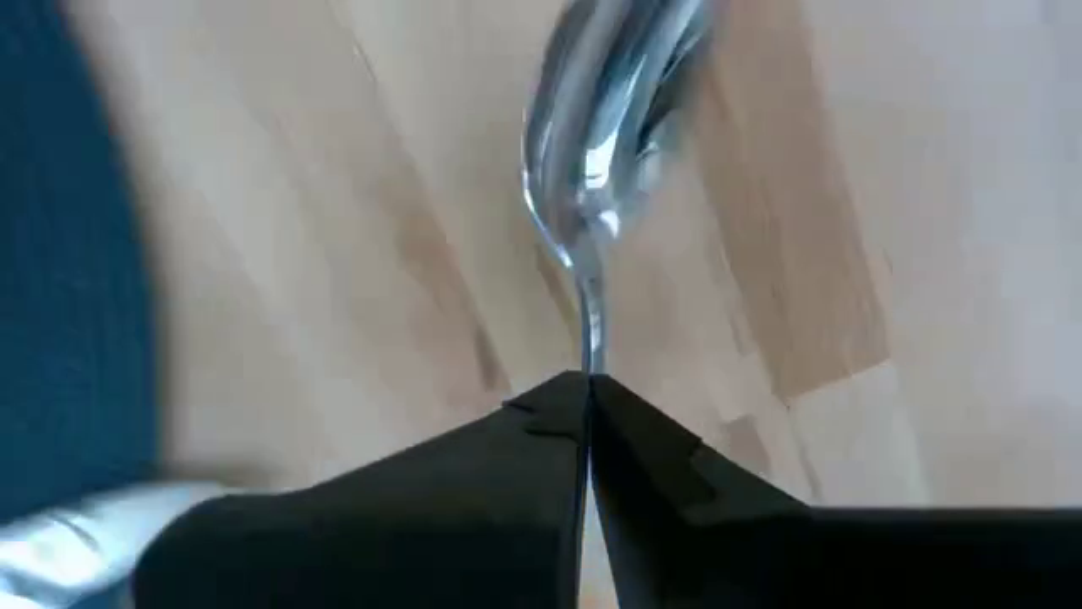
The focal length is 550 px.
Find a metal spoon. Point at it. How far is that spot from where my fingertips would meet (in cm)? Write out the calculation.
Where the fingertips would meet: pixel (591, 399), depth ≈ 10.9 cm
Metal spoon: pixel (595, 117), depth ≈ 11.6 cm
Forward = object depth − fingertip depth = 11.6 − 10.9 = 0.7 cm
Right of the fingertips ≈ 0.2 cm
Down from the fingertips ≈ -5.8 cm
Total distance = √(forward² + right² + down²) = √(0.7² + 0.2² + (-5.8)²) = 5.8 cm
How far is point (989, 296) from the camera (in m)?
0.132
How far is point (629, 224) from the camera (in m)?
0.122
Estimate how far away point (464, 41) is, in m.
0.116
